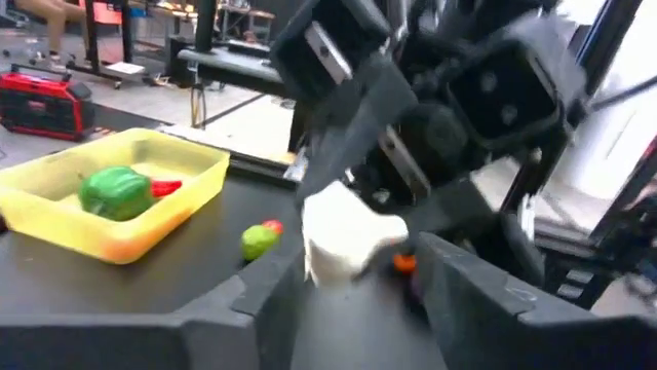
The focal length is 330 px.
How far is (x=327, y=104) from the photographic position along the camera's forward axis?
0.17 meters

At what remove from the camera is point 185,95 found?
12.799 feet

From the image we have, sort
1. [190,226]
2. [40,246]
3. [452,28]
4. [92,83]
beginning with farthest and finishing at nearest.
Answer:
[92,83], [190,226], [40,246], [452,28]

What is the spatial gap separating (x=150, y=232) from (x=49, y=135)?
2.69 meters

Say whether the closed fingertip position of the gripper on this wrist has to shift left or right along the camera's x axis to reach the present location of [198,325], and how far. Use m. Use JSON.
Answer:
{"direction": "left", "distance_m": 0.027}

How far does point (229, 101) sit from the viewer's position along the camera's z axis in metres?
3.95

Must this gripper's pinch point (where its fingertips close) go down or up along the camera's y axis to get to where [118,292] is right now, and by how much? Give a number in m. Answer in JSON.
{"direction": "down", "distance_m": 0.093}

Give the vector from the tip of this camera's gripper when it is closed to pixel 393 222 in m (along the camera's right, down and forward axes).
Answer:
(0.014, -0.006, 0.020)

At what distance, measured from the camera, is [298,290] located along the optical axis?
0.09 m

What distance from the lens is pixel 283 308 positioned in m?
0.08

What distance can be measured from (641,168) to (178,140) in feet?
11.87

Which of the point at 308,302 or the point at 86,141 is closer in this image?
the point at 308,302

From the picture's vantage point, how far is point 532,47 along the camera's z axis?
14.6cm

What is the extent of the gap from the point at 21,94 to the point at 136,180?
2.60 metres

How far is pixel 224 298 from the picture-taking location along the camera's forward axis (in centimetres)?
6.4

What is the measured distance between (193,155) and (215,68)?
0.47 meters

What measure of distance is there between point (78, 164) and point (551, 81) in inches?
22.95

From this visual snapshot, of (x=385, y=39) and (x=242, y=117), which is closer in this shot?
(x=385, y=39)

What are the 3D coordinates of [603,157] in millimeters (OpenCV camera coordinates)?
(2958, -331, 3580)

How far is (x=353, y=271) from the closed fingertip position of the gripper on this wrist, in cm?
1.3

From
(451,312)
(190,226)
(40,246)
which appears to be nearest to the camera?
(451,312)

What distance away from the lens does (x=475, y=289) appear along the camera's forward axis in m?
0.07

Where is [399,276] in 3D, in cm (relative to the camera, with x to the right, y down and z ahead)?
(9.9, 12.9, 48.2)

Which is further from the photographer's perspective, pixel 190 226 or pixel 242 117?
pixel 242 117

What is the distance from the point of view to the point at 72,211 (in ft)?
1.19

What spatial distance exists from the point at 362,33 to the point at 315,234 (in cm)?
11.2

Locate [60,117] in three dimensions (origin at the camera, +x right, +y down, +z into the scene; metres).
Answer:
(-1.902, -0.494, 2.304)
